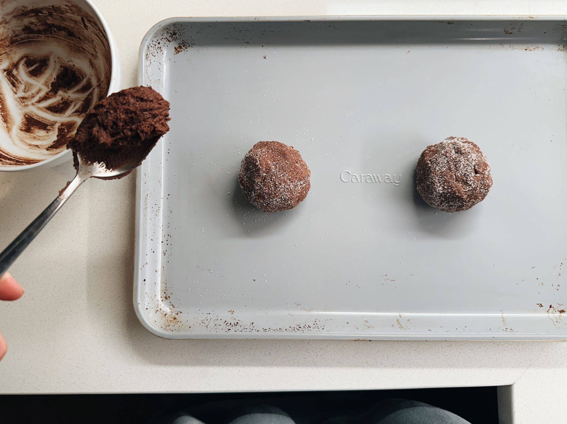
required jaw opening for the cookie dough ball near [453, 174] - 5.6 cm
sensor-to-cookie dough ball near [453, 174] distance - 33.3 cm
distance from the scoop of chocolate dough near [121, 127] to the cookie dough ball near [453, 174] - 23.6 cm
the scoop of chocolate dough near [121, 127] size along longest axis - 6.5 cm
